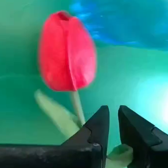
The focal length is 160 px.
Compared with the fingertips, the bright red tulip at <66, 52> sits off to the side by 26 millimeters to the left.
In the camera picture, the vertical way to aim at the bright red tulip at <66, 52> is up.
